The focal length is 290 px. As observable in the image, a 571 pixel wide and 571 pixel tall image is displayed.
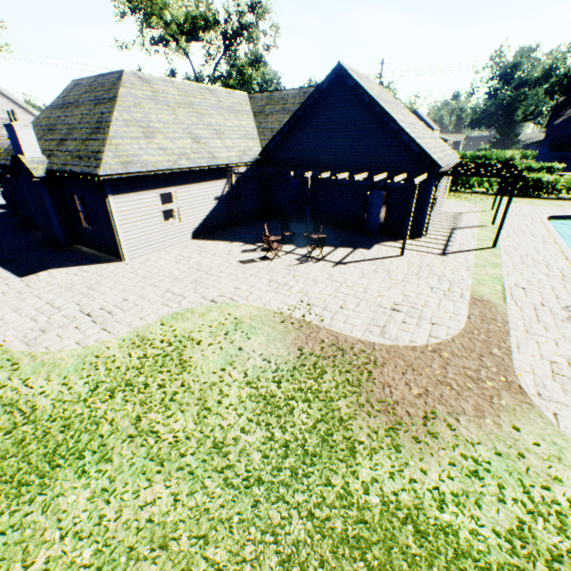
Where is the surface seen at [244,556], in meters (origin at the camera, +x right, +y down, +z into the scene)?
(-0.51, 3.31, 3.49)

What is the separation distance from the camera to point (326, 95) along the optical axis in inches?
579

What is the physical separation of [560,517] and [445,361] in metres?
3.08

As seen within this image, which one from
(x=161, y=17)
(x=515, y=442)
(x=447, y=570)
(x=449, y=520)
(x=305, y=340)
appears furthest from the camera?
(x=161, y=17)

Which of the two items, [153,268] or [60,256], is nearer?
[153,268]

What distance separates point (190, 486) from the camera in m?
4.18

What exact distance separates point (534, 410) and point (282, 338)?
5.26 meters

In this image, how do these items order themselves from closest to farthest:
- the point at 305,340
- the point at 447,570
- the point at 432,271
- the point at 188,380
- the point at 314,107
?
the point at 447,570 → the point at 188,380 → the point at 305,340 → the point at 432,271 → the point at 314,107

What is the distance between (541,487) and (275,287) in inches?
299

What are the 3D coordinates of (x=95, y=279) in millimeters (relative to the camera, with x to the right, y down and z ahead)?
(-7000, -213, 10492)

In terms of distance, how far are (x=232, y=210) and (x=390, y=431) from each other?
14561 millimetres

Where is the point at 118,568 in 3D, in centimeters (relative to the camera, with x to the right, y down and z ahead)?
(-199, 337, 340)

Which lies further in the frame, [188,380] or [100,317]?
[100,317]

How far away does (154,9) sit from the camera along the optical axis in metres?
29.7

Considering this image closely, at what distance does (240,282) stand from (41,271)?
796 cm

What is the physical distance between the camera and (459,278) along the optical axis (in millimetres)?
10500

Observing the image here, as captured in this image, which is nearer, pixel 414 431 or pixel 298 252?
pixel 414 431

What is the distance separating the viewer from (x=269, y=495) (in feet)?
13.2

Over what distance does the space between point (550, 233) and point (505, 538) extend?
17.7 metres

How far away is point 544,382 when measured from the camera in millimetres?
5996

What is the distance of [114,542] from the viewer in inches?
142

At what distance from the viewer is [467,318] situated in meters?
8.15

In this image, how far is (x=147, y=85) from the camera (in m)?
15.2
